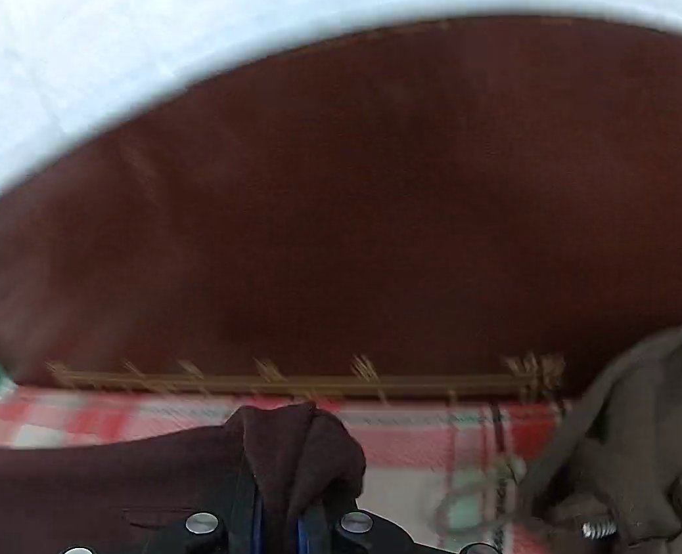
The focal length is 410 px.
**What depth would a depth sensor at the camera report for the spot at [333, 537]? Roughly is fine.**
69 millimetres

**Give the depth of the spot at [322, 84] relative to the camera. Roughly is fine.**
191 millimetres

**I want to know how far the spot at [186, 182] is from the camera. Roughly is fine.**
221 millimetres

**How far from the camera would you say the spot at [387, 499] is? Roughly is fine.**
226 millimetres

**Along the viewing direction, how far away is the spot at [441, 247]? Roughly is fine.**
232 millimetres

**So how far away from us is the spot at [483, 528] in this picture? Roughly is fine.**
196 millimetres

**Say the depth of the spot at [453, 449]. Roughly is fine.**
246 millimetres

